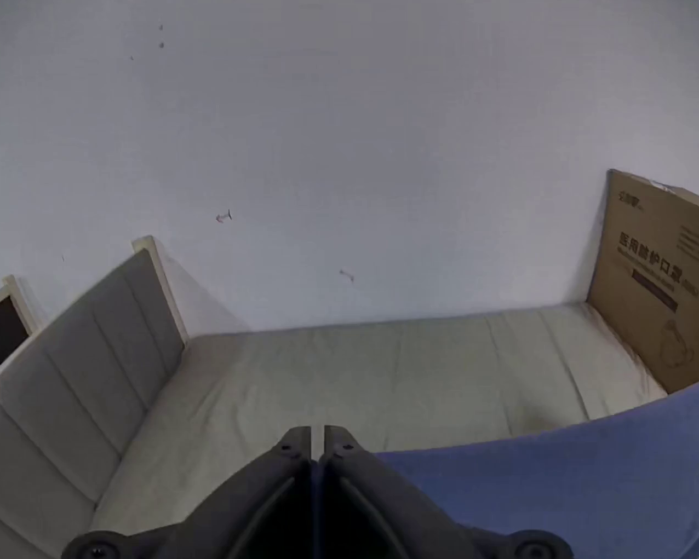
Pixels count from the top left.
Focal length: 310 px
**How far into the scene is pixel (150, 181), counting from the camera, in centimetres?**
Estimated at 76.7 cm.

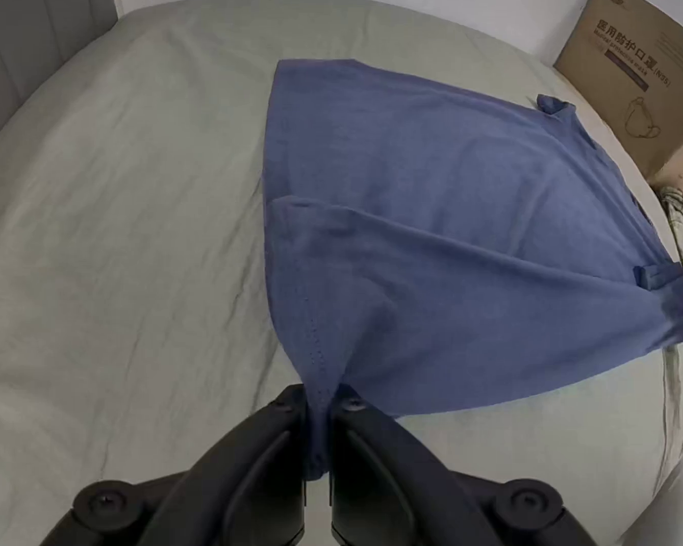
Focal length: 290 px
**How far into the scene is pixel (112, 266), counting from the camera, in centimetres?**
Estimated at 16.4 cm.

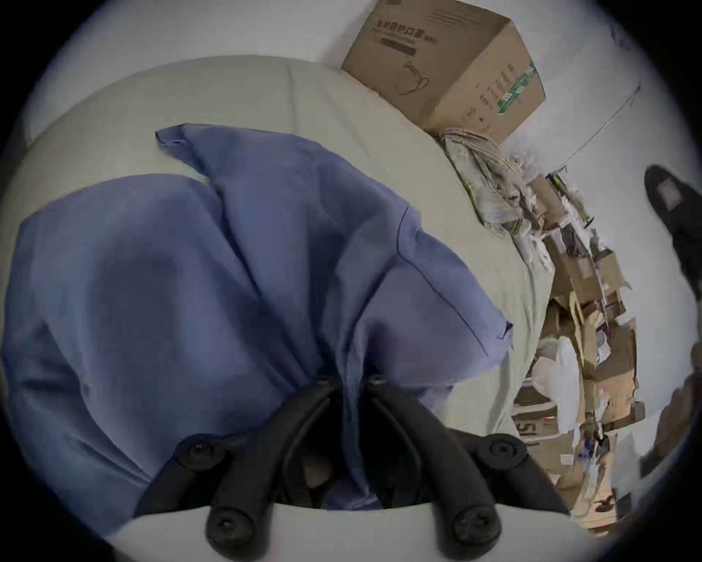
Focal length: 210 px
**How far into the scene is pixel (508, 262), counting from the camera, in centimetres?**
Estimated at 32.1 cm.

